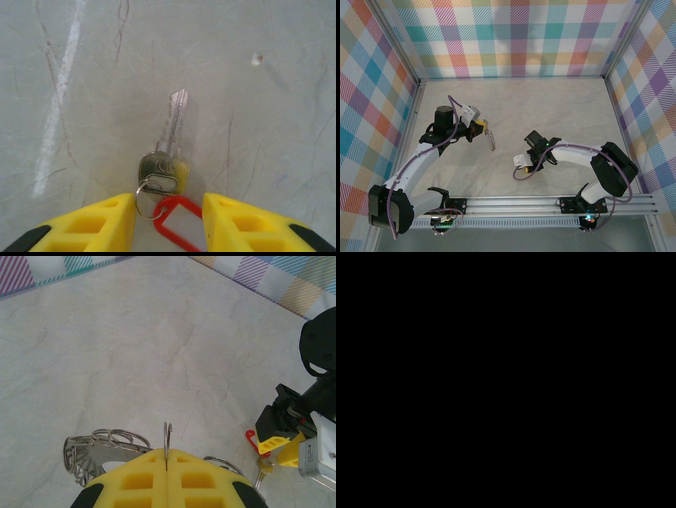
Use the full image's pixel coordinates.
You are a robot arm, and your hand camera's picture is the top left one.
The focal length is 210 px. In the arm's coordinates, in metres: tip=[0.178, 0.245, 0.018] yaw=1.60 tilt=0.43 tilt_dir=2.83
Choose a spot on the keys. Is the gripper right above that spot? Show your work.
Keys: pixel (171, 137)
Going straight down, the gripper lands at: (165, 195)
Offset right in the picture ≈ 0.004 m
Offset up in the picture ≈ 0.029 m
Picture right, in the arm's axes = (cos(yaw), sin(yaw)) = (cos(1.60), sin(1.60)) = (-0.029, 1.000)
Picture up, in the arm's axes = (-sin(yaw), cos(yaw)) = (-1.000, -0.029)
Move = offset right × picture right + offset up × picture up = 0.004 × (-0.029, 1.000) + 0.029 × (-1.000, -0.029) = (-0.029, 0.003) m
New position = tip + move = (0.178, 0.245) + (-0.029, 0.003) = (0.149, 0.248) m
Length of the move = √((-0.029)² + 0.003²) = 0.029 m
Lined up (within 0.02 m)? 0.029 ≥ 0.02, so no
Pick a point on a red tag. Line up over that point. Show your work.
Red tag: pixel (179, 223)
Going straight down, the gripper lands at: (165, 195)
Offset right in the picture ≈ 0.008 m
Offset up in the picture ≈ -0.015 m
Picture right, in the arm's axes = (cos(yaw), sin(yaw)) = (cos(1.60), sin(1.60)) = (-0.029, 1.000)
Picture up, in the arm's axes = (-sin(yaw), cos(yaw)) = (-1.000, -0.029)
Move = offset right × picture right + offset up × picture up = 0.008 × (-0.029, 1.000) + (-0.015) × (-1.000, -0.029) = (0.015, 0.008) m
New position = tip + move = (0.178, 0.245) + (0.015, 0.008) = (0.193, 0.253) m
Length of the move = √(0.015² + 0.008²) = 0.017 m
Lined up before moving (within 0.02 m)? 0.017 < 0.02, so yes
